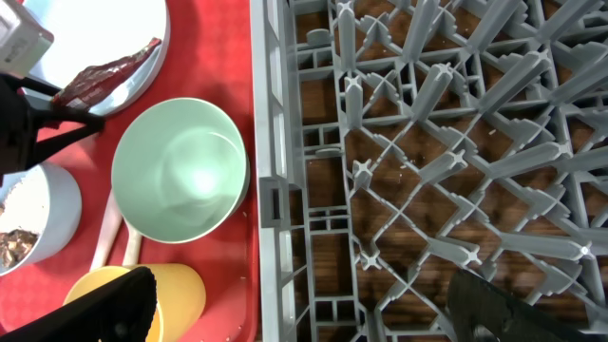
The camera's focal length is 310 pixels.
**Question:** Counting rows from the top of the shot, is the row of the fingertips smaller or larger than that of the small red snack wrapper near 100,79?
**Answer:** larger

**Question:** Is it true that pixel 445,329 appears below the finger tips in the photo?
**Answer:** yes

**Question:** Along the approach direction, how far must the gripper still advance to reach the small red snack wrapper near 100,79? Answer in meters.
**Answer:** 0.225

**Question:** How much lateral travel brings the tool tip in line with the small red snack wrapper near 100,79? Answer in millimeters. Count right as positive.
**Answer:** -191

